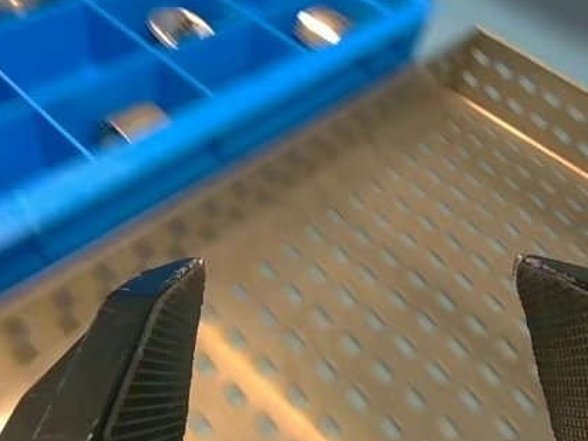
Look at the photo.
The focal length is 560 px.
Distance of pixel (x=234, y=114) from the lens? ~8.7 inches
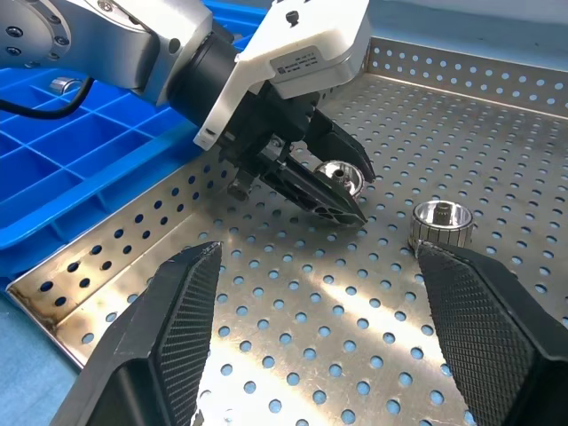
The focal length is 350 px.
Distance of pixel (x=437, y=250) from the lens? ~3.7 inches
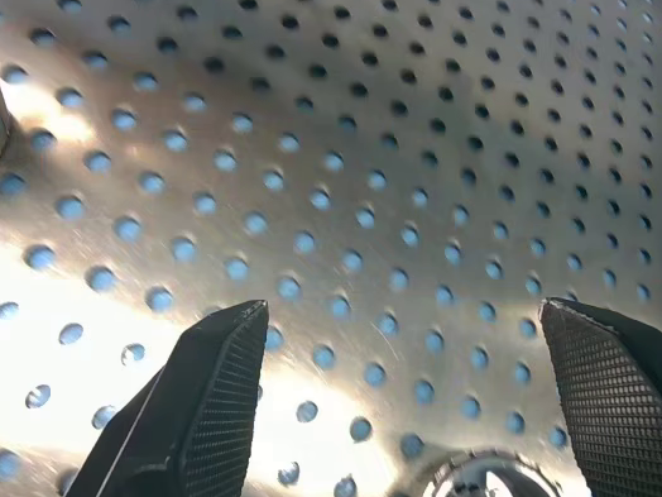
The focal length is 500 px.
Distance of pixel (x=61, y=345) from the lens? ~5.9 inches
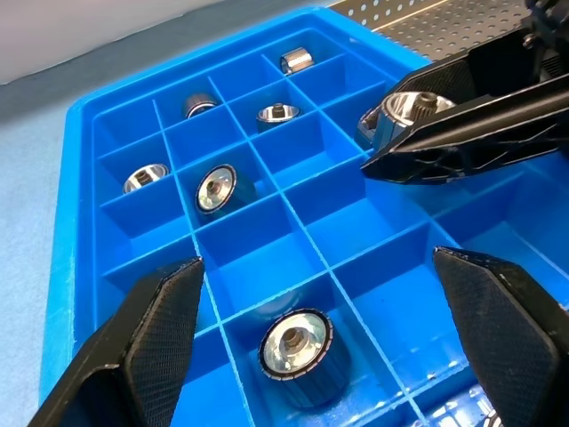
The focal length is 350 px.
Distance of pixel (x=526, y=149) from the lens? ~4.6 inches
